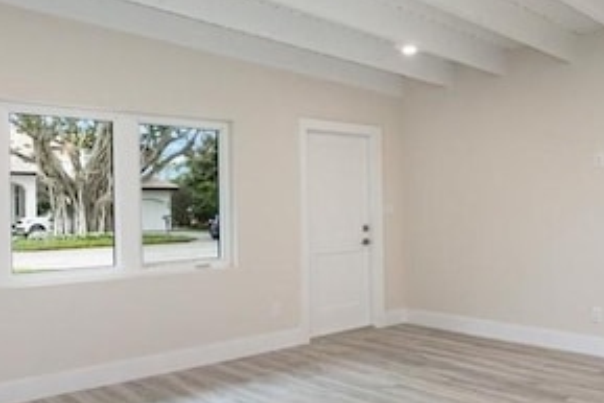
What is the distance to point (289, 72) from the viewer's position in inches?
219

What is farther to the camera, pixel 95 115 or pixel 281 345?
pixel 281 345

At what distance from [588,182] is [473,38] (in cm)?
157

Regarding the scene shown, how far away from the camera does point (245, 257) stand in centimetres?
531

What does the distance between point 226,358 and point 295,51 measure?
2.72 m

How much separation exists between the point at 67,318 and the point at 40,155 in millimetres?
1147

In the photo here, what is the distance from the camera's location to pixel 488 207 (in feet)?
18.7

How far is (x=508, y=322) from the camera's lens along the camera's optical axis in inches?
217

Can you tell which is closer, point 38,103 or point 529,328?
point 38,103

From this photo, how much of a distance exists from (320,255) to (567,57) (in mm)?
2863

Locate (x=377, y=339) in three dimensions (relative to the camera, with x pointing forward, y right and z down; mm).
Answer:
(5743, 742, 1328)

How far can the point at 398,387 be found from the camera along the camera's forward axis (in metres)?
4.21

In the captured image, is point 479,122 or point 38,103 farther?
point 479,122

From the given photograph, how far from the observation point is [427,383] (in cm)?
428

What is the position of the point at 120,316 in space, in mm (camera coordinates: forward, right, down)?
(4614, -1316, 856)

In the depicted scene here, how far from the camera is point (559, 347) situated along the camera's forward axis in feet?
16.7

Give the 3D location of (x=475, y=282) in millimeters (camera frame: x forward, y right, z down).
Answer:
(5818, 1725, 808)

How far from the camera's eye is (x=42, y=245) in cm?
438

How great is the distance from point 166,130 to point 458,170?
9.34 ft

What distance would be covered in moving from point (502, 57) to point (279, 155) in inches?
88.5

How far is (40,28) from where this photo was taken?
431 cm
